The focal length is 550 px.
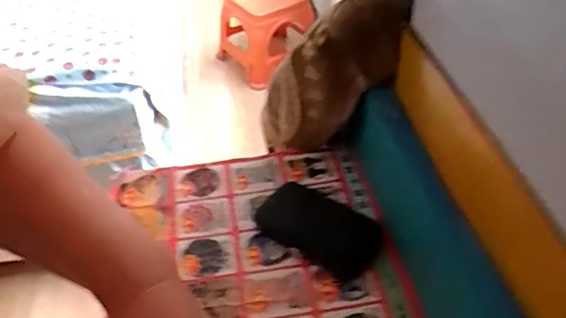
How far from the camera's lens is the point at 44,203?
0.313 meters

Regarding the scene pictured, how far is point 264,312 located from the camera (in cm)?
42.5

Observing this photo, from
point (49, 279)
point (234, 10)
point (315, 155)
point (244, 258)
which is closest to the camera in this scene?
point (244, 258)

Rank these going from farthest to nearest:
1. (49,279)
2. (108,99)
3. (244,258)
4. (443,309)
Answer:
(49,279) → (108,99) → (244,258) → (443,309)

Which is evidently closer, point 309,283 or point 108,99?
point 309,283

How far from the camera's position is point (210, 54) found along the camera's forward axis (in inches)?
83.42

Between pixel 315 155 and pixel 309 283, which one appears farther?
pixel 315 155

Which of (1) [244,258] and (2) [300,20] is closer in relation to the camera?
(1) [244,258]

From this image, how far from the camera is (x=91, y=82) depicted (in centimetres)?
106.1

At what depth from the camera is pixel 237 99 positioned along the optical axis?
2025 millimetres

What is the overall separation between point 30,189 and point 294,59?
293 mm

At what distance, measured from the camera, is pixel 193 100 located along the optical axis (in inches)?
84.41

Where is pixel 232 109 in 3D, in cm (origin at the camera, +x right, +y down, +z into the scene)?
(-18.7, -18.4, 202.8)

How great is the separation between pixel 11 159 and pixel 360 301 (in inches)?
10.66

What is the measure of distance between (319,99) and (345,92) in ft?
0.103

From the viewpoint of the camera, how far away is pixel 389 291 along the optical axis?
1.438ft

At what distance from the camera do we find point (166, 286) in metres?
0.292

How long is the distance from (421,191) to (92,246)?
266 millimetres

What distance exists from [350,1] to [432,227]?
212 millimetres

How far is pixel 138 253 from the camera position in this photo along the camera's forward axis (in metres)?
0.294

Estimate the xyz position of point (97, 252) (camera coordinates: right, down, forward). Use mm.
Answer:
(-102, 52, 301)

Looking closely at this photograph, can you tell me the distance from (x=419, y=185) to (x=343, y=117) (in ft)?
0.356

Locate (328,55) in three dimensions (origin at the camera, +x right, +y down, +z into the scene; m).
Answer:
(0.041, -0.093, 0.494)
